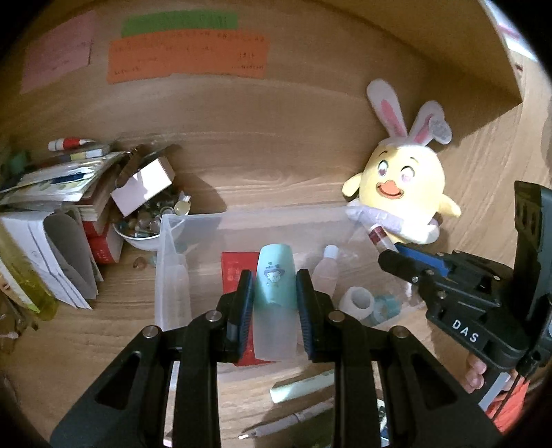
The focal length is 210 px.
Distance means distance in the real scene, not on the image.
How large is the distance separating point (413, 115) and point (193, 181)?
0.434 meters

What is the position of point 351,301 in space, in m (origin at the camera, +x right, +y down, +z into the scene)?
(0.084, 0.086, 0.212)

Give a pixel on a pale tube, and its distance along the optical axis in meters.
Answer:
(304, 386), 0.148 meters

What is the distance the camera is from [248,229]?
23.8cm

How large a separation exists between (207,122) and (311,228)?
19.7cm

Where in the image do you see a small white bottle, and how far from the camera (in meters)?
(328, 265), 0.260 meters

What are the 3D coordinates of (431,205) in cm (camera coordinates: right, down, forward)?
(24.1, -2.7, 26.2)

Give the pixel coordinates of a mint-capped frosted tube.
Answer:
(275, 303)

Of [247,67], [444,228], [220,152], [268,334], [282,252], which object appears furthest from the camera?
[444,228]

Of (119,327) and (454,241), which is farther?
(454,241)

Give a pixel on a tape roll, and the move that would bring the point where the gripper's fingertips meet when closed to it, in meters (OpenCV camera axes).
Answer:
[357, 300], offset (0.096, 0.056, 0.093)

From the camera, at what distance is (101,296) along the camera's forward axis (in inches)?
7.09

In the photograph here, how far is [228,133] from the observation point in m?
0.268

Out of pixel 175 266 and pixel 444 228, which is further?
pixel 444 228

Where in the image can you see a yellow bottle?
(24,286)

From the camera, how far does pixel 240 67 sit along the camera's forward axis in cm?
21.2

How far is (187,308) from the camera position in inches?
7.86

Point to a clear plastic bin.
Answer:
[173,269]

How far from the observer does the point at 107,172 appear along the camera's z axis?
18.6cm

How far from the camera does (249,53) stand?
7.95 inches

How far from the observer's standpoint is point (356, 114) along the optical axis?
304mm

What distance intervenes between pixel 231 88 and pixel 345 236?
10.43 inches

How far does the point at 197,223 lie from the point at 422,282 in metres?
0.210
